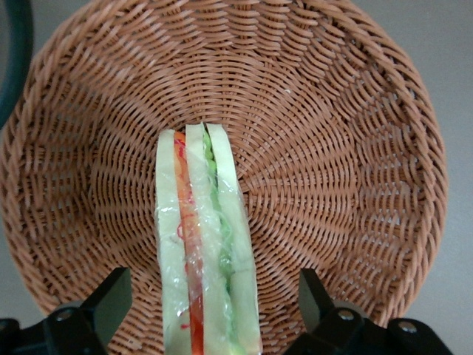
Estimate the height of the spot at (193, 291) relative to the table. 10.7 cm
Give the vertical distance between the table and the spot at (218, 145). 4.7 cm
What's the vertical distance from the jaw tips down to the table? 8.3 cm
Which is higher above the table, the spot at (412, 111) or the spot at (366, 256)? The spot at (412, 111)
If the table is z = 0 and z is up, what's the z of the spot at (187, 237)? 9.3 cm
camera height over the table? 23.8 cm
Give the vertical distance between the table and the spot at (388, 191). 3.5 cm
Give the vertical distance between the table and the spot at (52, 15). 0.0 cm
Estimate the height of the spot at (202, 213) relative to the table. 8.4 cm
